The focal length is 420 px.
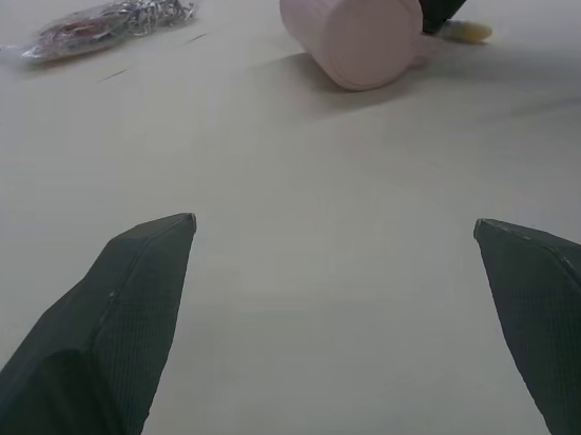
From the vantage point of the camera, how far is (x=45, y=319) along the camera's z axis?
0.205 ft

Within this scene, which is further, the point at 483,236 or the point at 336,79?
the point at 336,79

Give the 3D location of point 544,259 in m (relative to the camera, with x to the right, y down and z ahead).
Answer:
(0.046, 0.008, 0.073)

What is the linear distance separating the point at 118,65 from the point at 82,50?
38mm

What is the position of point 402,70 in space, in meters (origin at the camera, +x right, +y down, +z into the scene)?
(0.078, -0.103, 0.284)

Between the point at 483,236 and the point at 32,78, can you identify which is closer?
the point at 483,236

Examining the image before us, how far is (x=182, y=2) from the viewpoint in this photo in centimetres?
41.7

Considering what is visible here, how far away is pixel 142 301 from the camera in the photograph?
7.2 cm

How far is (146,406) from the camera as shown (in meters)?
0.074

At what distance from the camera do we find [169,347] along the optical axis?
8.4 cm

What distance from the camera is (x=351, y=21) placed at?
252 mm

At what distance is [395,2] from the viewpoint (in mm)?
248

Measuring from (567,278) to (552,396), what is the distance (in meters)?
0.022

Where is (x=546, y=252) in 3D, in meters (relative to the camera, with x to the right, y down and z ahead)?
(0.046, 0.006, 0.073)

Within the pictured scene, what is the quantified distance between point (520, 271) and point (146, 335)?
0.234ft

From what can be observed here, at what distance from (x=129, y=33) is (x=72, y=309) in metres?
0.403

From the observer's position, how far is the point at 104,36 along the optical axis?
0.377 metres

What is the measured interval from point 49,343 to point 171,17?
0.427 meters

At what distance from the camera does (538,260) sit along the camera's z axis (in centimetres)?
7.4

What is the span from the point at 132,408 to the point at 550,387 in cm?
7.1
